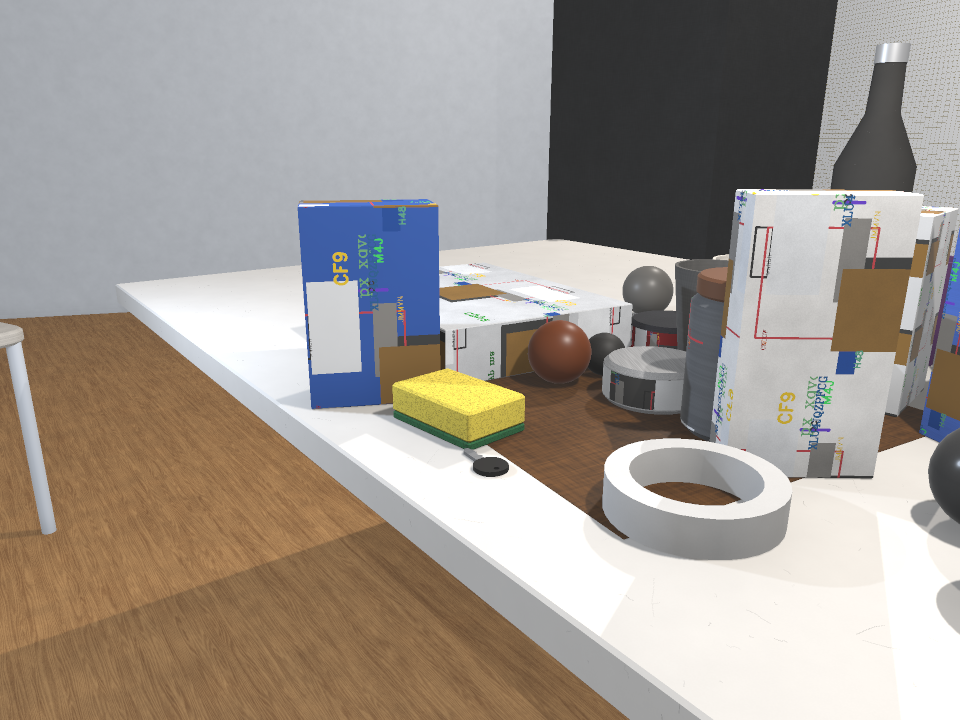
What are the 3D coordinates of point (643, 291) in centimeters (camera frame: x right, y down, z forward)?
(19.7, -8.2, 86.8)

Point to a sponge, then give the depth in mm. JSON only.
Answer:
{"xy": [459, 408], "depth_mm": 508}

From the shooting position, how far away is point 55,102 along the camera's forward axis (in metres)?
3.259

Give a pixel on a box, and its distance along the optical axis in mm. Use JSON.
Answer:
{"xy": [369, 297], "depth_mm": 569}

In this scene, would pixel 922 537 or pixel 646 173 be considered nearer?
pixel 922 537

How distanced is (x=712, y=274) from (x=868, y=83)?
3.938m

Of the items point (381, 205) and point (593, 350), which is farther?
point (593, 350)

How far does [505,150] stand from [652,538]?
12.160ft

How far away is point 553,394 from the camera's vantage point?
623mm

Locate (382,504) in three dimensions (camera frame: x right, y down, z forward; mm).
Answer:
(-64, 94, 471)

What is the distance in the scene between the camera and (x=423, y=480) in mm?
466

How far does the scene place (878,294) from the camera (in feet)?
1.425

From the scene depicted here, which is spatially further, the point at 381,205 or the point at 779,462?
the point at 381,205

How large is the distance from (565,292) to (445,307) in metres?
0.146

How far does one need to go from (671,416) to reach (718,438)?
9.1 cm

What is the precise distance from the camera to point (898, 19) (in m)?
3.517

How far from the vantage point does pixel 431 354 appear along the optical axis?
0.593 m

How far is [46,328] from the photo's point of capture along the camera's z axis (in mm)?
3280

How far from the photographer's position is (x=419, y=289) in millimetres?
575
